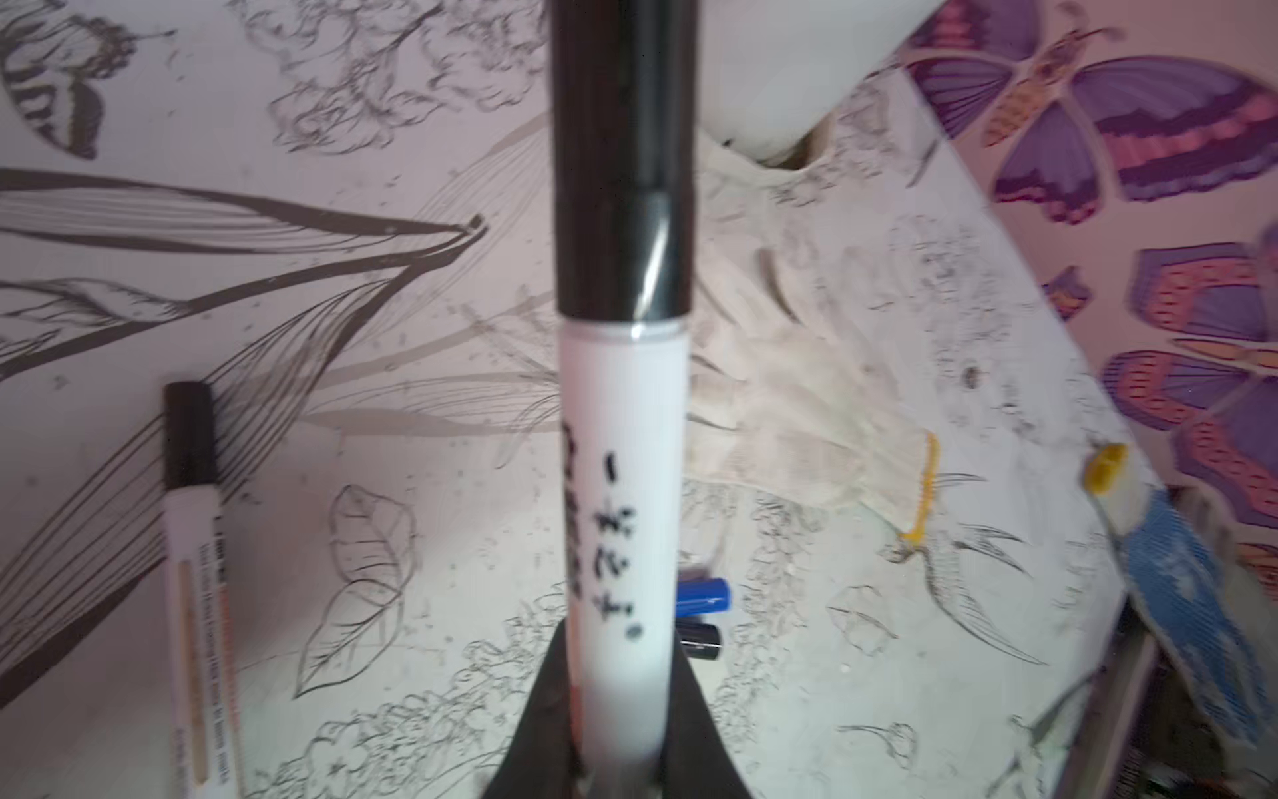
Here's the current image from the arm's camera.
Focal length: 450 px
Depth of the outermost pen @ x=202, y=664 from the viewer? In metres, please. ~0.140m.
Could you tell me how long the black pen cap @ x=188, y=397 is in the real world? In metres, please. ~0.034m.
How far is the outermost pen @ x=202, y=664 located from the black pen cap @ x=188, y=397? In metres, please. ~0.081m.
